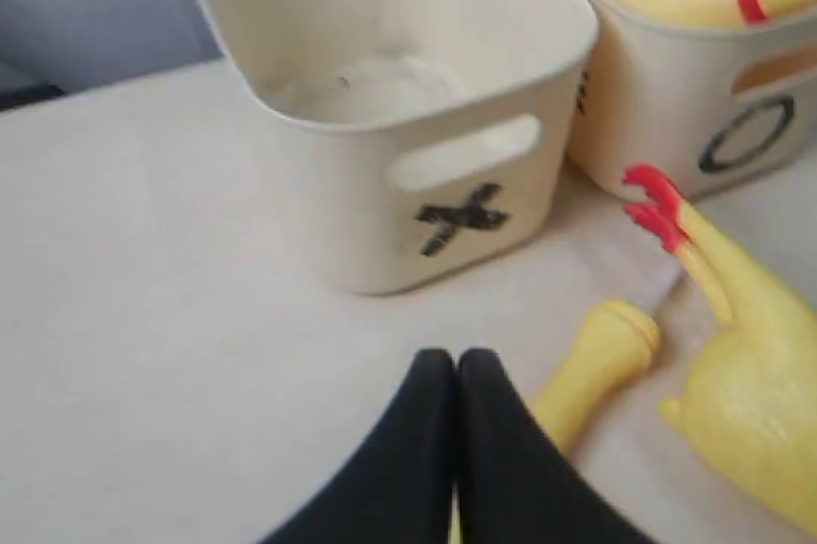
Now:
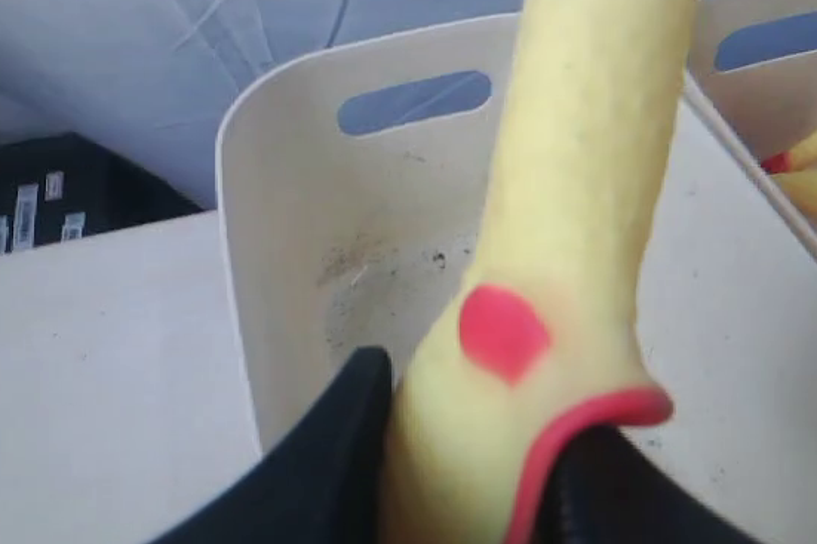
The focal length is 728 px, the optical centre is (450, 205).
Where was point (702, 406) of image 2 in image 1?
hidden
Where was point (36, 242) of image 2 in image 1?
hidden
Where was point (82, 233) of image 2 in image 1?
hidden
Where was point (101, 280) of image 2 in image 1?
[96, 115]
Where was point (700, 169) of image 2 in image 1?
out of view
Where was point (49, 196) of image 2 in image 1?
hidden
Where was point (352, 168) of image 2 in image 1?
[278, 2]
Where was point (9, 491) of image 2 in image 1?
[48, 229]
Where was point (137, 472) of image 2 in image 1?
[142, 211]
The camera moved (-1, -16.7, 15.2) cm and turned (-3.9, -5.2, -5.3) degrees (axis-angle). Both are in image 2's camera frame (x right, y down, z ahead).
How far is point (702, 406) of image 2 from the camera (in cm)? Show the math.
Match in image 1: hidden, so can't triangulate
Depth by eye ~ 31.2 cm
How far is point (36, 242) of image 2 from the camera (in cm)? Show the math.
Match in image 1: hidden, so can't triangulate
Depth by eye ~ 67.0 cm
